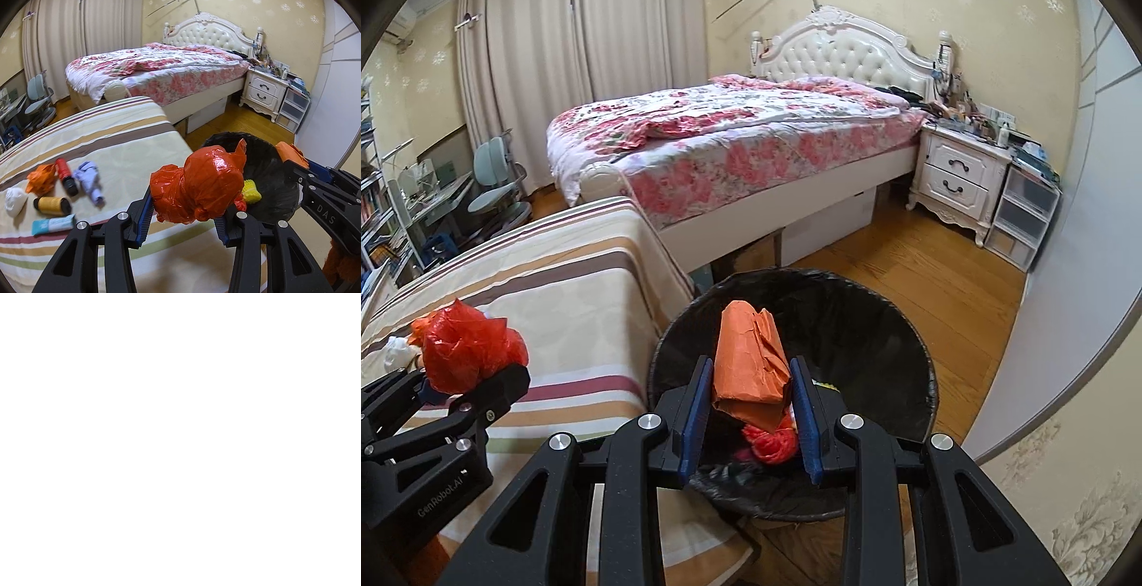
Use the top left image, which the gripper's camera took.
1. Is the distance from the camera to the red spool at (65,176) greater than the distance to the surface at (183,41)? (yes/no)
No
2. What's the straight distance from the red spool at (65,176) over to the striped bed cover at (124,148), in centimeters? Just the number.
10.7
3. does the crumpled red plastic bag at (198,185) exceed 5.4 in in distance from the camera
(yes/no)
No
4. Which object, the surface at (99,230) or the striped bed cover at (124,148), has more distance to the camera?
striped bed cover at (124,148)
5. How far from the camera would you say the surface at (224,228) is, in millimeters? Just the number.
68
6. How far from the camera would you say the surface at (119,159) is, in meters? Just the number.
0.204
